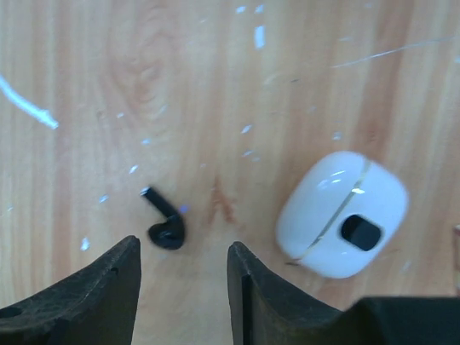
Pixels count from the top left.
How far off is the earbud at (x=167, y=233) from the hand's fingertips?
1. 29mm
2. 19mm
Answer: 1
